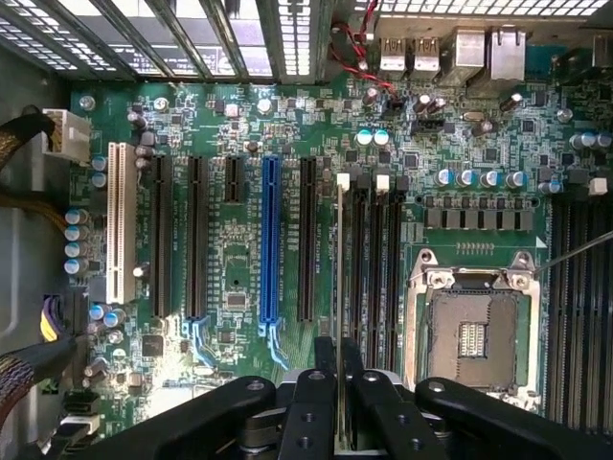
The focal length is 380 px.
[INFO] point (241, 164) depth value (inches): 8.1
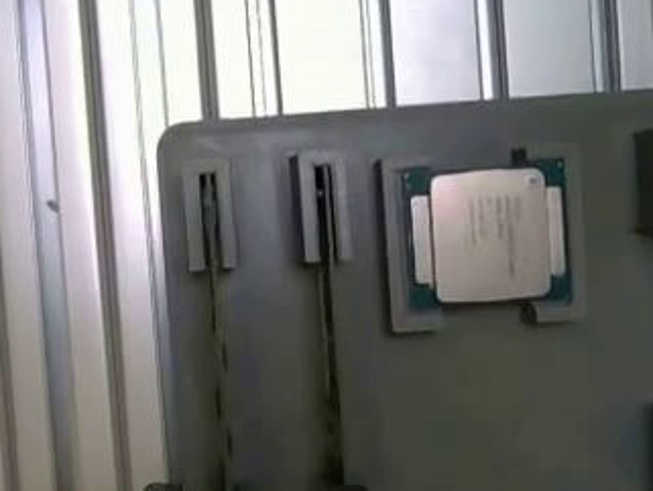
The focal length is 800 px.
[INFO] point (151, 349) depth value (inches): 10.8
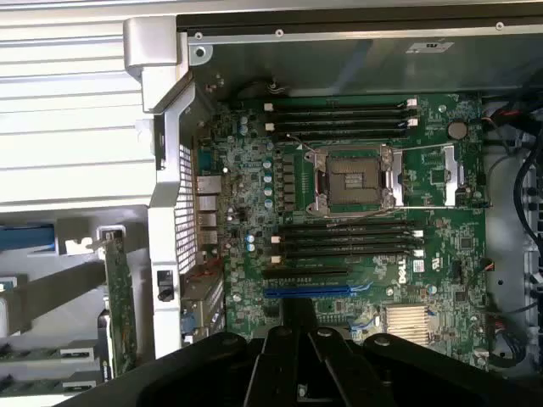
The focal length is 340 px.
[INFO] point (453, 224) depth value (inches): 14.0
